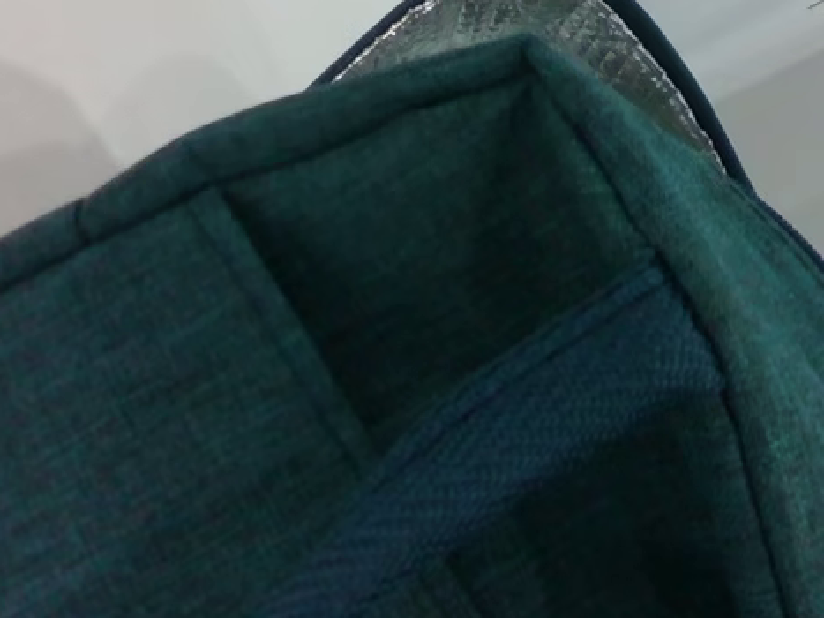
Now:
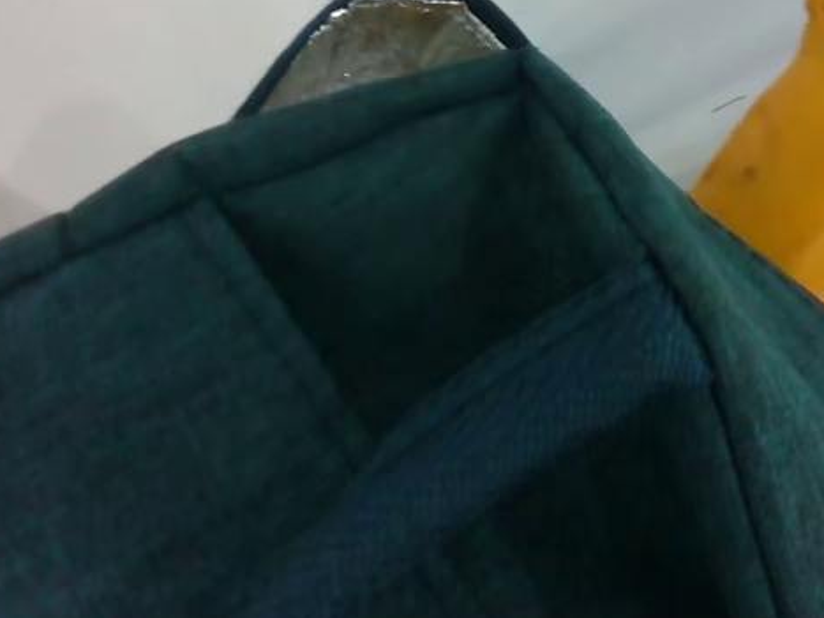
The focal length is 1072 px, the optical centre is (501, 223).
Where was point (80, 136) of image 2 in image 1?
[166, 80]
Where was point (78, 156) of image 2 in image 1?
[165, 100]
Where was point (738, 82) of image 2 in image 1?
out of view
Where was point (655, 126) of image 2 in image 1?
[746, 27]
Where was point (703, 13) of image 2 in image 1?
out of view
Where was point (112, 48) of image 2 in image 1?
out of view
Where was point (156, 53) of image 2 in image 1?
out of view
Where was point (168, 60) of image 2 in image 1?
out of view
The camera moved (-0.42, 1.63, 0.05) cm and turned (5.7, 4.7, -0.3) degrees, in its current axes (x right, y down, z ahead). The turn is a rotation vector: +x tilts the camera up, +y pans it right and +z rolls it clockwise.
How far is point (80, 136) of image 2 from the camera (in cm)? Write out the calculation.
Same point in image 1: (166, 80)
Lens distortion: small
Corrected for the turn = (166, 80) rotated by (-5.7, -4.7, 0.3) degrees = (70, 183)
Disparity in y = 183 - 136 = 47 px
Pixels from centre = 183 - 223 = -40 px
Depth = (focal length × move down - pixels from centre × move ahead) / disparity = (1072 × 1.63 - (-40) × 0.05) / 47 = (1747.36 - (-2)) / 47 = 1749.36 / 47 = 37.2 cm
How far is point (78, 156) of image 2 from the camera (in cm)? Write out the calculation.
Same point in image 1: (165, 100)
Lens distortion: small
Corrected for the turn = (165, 100) rotated by (-5.7, -4.7, 0.3) degrees = (69, 203)
Disparity in y = 203 - 156 = 47 px
Pixels from centre = 203 - 223 = -20 px
Depth = (focal length × move down - pixels from centre × move ahead) / disparity = (1072 × 1.63 - (-20) × 0.05) / 47 = (1747.36 - (-1)) / 47 = 1748.36 / 47 = 37.2 cm
